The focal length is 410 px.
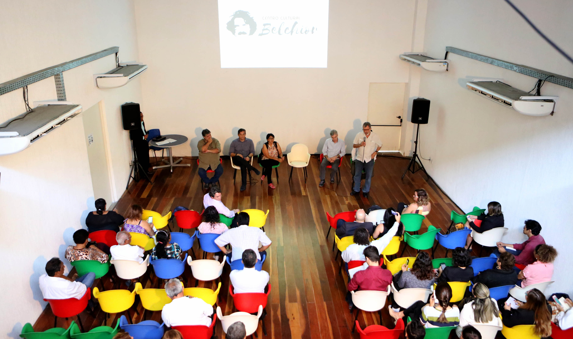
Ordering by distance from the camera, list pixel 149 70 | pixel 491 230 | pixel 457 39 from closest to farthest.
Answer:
pixel 491 230
pixel 457 39
pixel 149 70

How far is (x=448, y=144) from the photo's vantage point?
837 cm

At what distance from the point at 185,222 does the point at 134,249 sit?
4.26 feet

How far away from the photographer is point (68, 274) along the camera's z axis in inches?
227

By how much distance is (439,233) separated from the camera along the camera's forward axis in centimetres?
629

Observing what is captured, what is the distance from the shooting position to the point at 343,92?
406 inches

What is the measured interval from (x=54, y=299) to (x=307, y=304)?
2.94 metres

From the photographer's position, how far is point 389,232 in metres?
5.67

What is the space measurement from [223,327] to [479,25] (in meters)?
6.40

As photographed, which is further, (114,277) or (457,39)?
(457,39)

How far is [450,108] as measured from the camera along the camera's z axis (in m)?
8.27

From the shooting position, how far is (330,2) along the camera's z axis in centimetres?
962

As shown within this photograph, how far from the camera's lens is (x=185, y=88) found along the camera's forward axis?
32.9 feet

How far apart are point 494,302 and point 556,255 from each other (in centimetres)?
121

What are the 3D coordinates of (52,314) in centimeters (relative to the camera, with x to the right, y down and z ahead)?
(-285, 176, 503)

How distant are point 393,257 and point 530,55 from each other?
351 cm

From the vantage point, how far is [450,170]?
326 inches

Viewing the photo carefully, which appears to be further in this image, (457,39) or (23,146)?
(457,39)

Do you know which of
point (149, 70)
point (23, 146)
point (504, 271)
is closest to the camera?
point (23, 146)

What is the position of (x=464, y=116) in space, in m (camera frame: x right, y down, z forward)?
(3.30, -0.99, 7.63)

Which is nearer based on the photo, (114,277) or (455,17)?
(114,277)

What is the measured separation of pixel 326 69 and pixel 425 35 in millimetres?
2418

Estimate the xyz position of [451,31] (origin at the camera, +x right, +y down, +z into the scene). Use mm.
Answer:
(3304, -2758, 8266)
